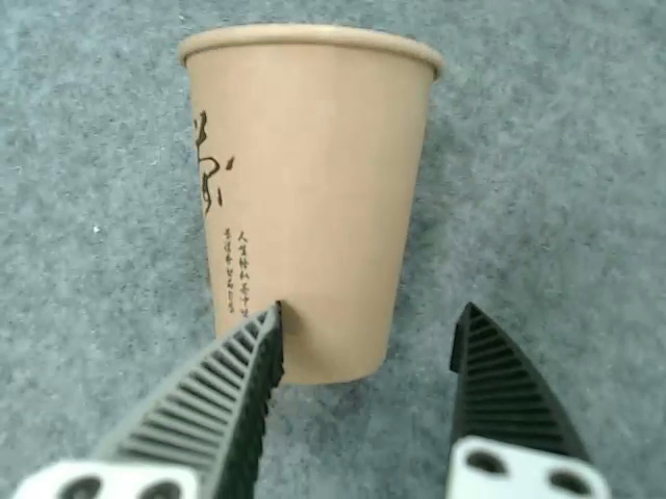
**Need to know the nearer one: point <589, 35> or point <324, 151>.**
point <324, 151>

**Okay, point <651, 162> versus point <143, 481>: which one's closer to the camera?**
point <143, 481>

**Q: distance between point <589, 35> and point <143, 481> (cm)?**
21.0 centimetres

**What depth would a depth sensor at the camera report for point <640, 44> (cm)?**
18.5 centimetres

**Could you work out the distance between point <403, 399> and point <324, 151> (cm)?**
10.0 centimetres

**What is the distance between point <640, 44> and point <651, 162>, measured point to point (cm)?**
4.7 centimetres

**Where along the depth axis is point <311, 436>, counting from the camera (cm)?**
17.1 centimetres

